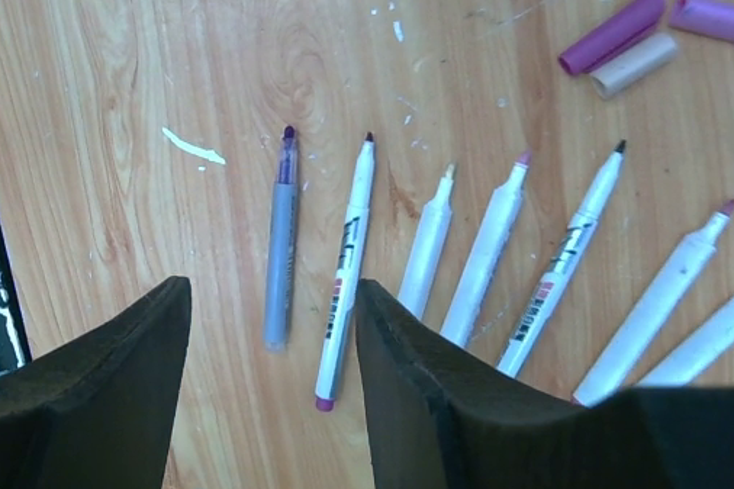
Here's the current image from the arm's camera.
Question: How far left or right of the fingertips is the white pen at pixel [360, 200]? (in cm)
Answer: Looks like 3.5 centimeters right.

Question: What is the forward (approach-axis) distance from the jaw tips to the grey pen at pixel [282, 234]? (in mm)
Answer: About 81 millimeters along the axis.

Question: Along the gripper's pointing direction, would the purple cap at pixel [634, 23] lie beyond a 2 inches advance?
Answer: Yes

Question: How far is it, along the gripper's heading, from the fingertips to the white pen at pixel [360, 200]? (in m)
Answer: 0.087 meters or so.

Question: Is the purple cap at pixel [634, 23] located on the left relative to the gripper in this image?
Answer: No

